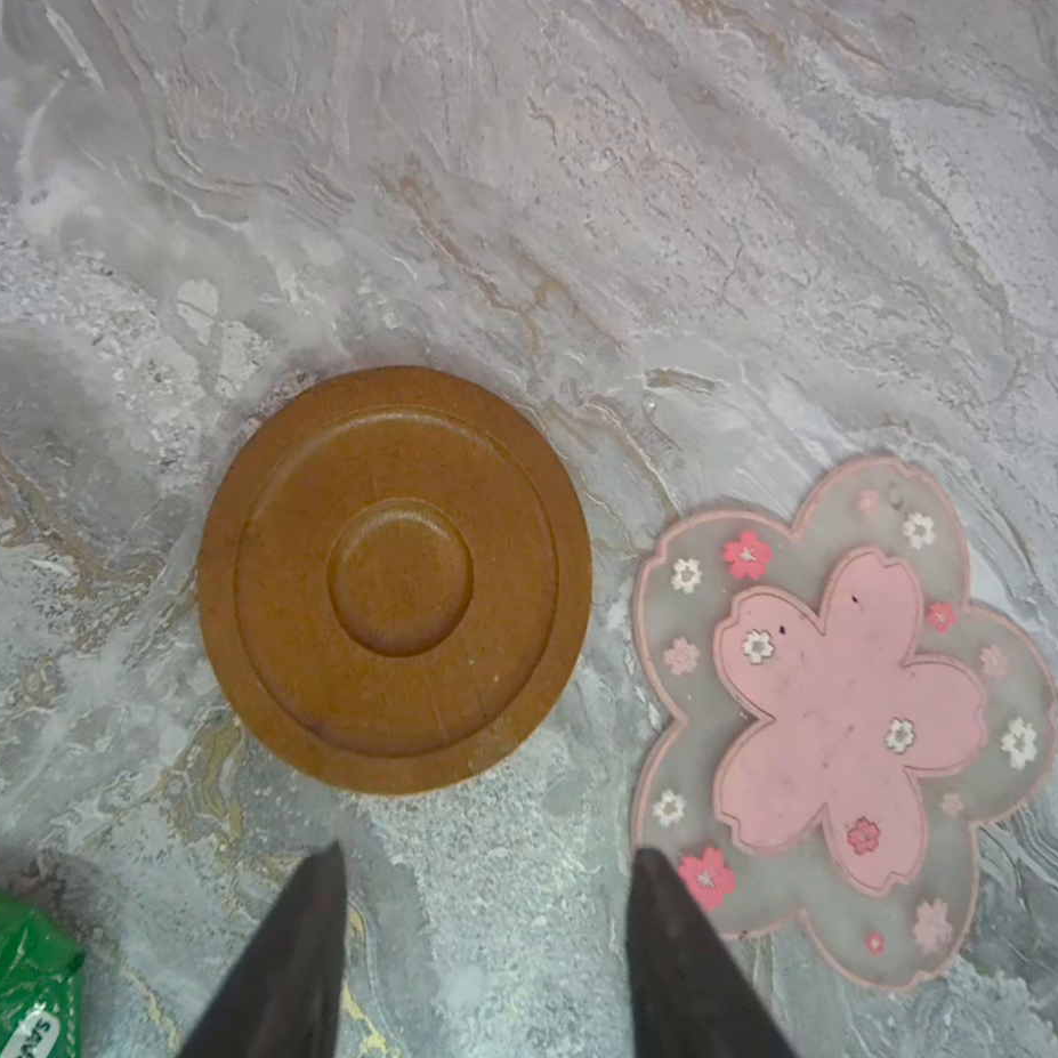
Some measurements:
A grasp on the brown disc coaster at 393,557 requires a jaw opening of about 10.8cm.
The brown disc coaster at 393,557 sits 21.7cm from the camera.
